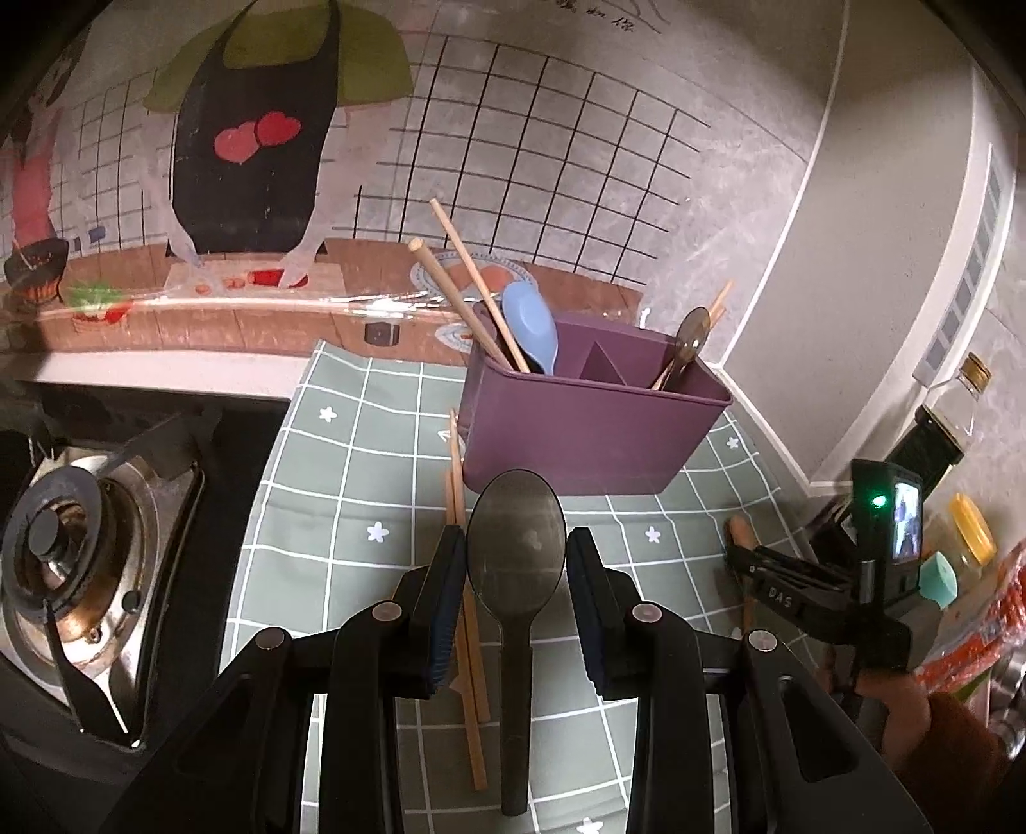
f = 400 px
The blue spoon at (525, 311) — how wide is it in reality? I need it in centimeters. about 3.0 centimeters
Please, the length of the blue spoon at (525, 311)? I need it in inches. about 2.5 inches
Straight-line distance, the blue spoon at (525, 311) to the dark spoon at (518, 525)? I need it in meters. about 0.177 meters
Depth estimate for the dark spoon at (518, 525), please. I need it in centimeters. about 11.9 centimeters
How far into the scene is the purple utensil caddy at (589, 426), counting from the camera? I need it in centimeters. about 24.7 centimeters
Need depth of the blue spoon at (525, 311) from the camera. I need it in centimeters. about 25.8 centimeters
